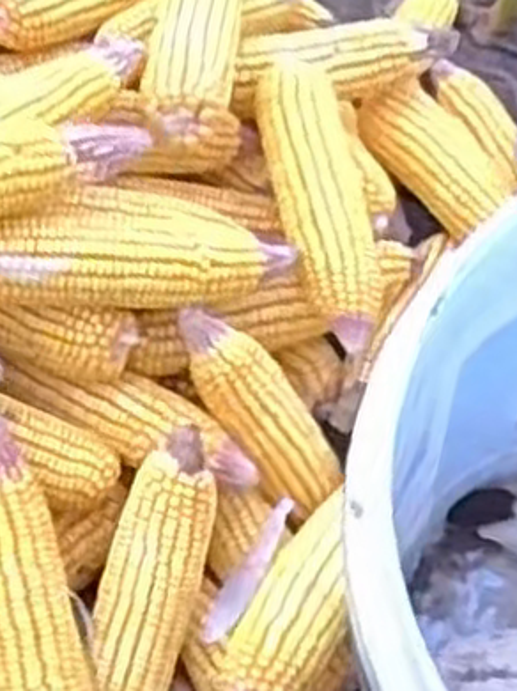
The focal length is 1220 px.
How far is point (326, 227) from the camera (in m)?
0.732
